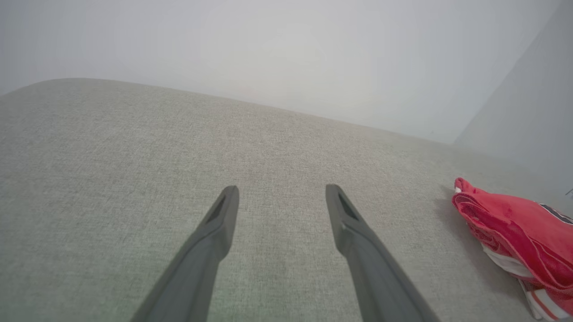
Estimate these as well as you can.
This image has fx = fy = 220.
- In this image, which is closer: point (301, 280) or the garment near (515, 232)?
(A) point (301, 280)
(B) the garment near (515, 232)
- A
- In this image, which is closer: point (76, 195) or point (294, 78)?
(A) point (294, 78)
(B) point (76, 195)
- B
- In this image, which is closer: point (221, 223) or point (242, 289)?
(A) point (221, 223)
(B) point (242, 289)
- A
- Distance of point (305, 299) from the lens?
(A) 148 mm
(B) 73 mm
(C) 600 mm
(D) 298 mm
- A
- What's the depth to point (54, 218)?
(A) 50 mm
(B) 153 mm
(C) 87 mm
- B
